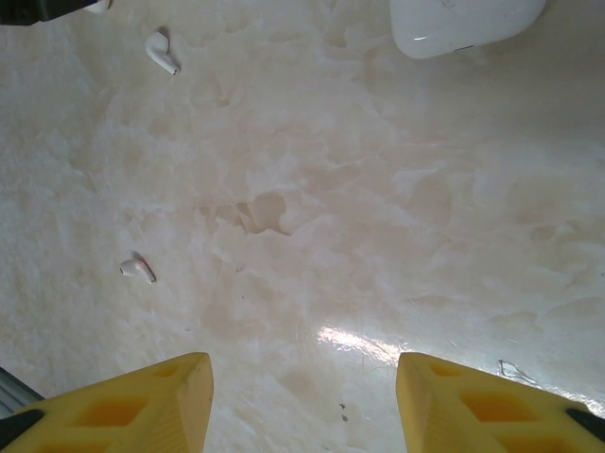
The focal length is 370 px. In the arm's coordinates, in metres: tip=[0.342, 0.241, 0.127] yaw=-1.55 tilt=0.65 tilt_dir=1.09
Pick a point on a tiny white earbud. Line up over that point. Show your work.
Tiny white earbud: at (156, 44)
Spot straight below the gripper: (430, 270)
Offset right in the picture: about -0.192 m
Offset up in the picture: about 0.140 m
Picture right, in the arm's axes = (cos(yaw), sin(yaw)) = (cos(-1.55), sin(-1.55)) = (0.021, -1.000)
Picture up, in the arm's axes = (-sin(yaw), cos(yaw)) = (1.000, 0.021)
Move = offset right * picture right + offset up * picture up = -0.192 * (0.021, -1.000) + 0.140 * (1.000, 0.021) = (0.136, 0.195) m
Goal = tip + move = (0.342, 0.241) + (0.136, 0.195) = (0.478, 0.436) m
Length of the move = sqrt(0.136^2 + 0.195^2) = 0.238 m
Lined up to begin with (within 0.02 m)? 0.238 >= 0.02, so no
